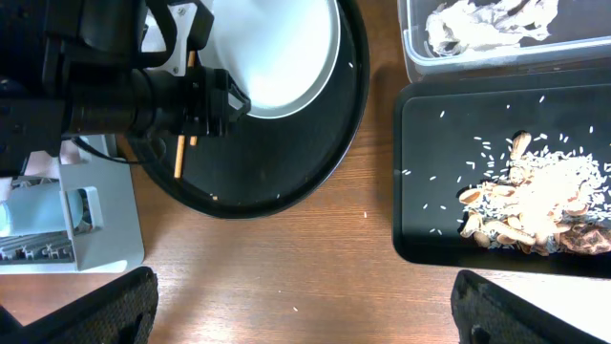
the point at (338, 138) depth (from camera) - 37.5 cm.
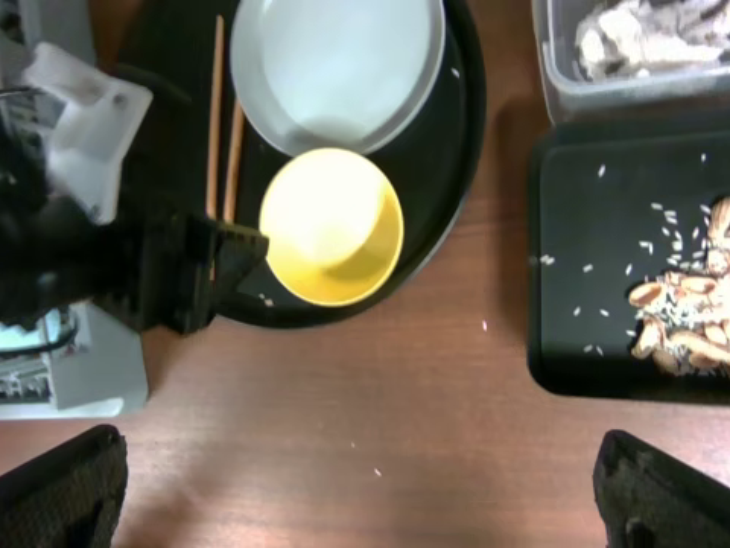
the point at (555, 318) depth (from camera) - 38.0 cm.
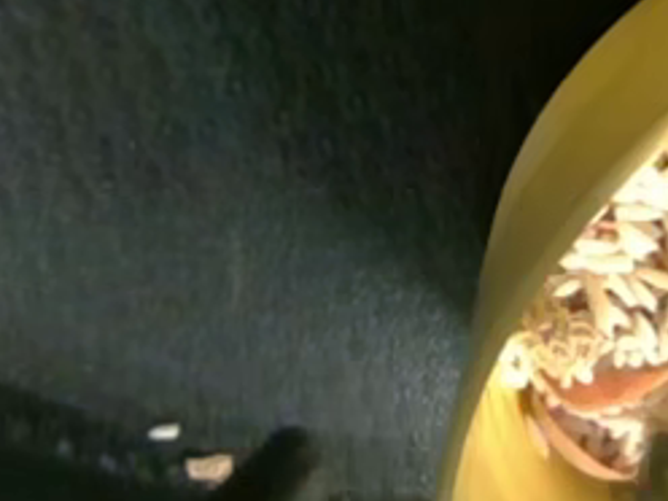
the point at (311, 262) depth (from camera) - 12.4 cm.
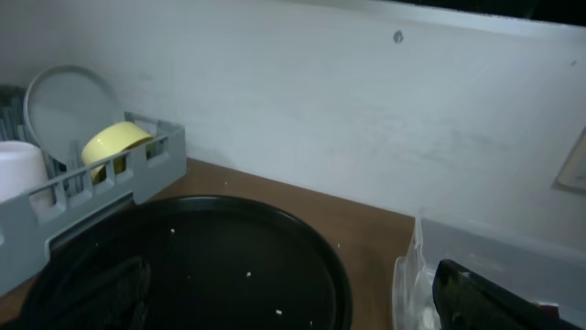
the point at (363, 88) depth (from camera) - 57.1 cm.
